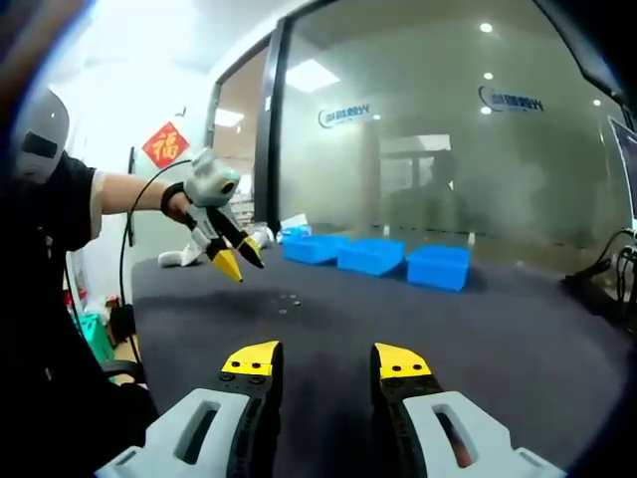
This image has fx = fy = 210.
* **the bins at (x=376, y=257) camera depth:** 16.5 inches
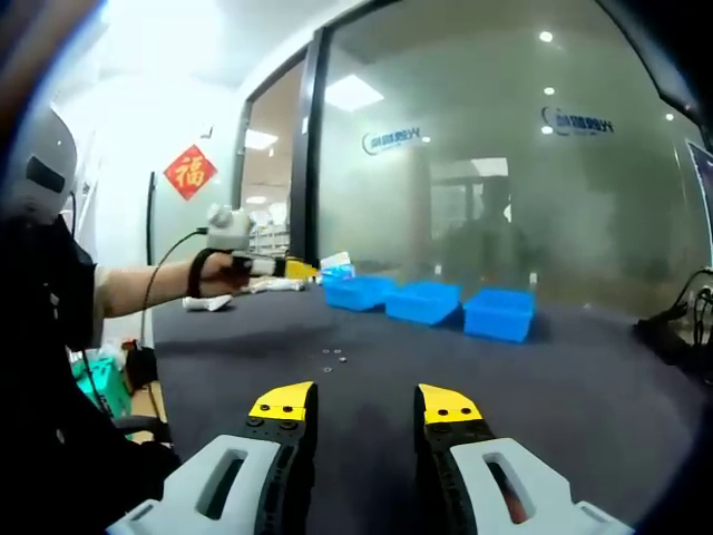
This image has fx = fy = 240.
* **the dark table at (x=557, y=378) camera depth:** 7.7 inches
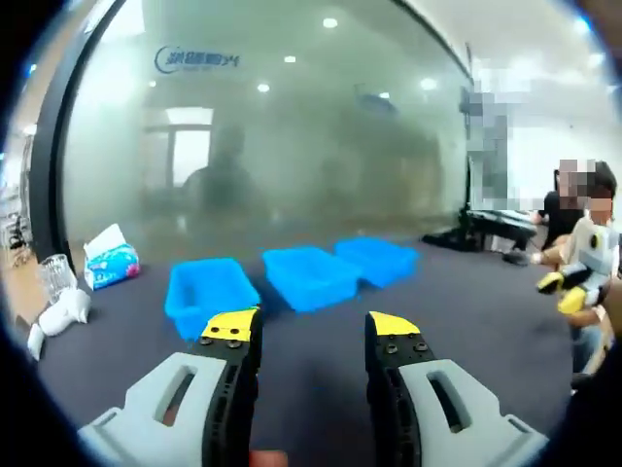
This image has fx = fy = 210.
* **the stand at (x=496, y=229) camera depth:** 20.9 inches
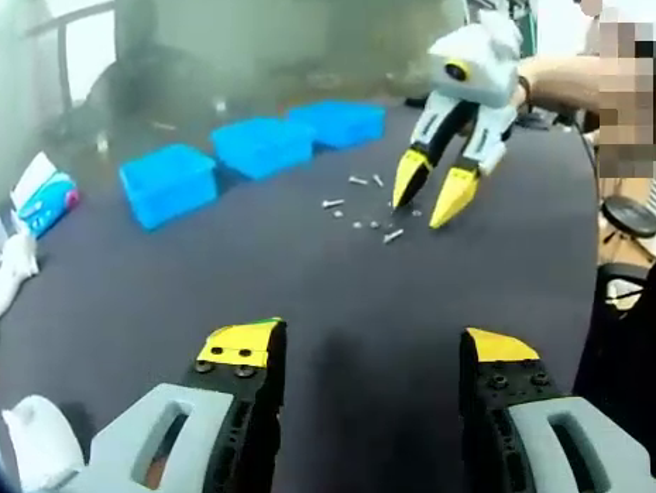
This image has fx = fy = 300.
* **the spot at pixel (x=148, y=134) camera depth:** 20.1 inches
